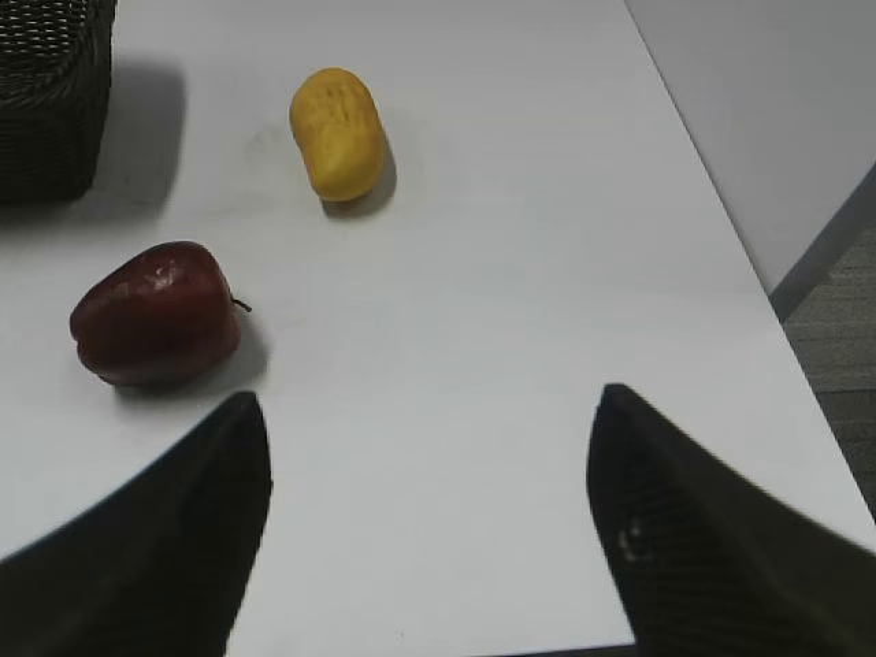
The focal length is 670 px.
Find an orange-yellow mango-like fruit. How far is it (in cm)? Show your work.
Location: (336, 133)
Opposite edges: (300, 148), (379, 119)
Apparent size = sqrt((379 - 300)**2 + (148 - 119)**2) = 84 px
Physical size ~ 6.0 cm
Distance = focal length * physical size / apparent size = 670 * 6.0 / 84 = 47.9 cm
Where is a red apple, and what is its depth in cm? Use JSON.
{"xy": [155, 315], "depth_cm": 35.2}
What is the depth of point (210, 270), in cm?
37.2
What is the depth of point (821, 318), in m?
1.47
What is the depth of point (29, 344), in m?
0.41
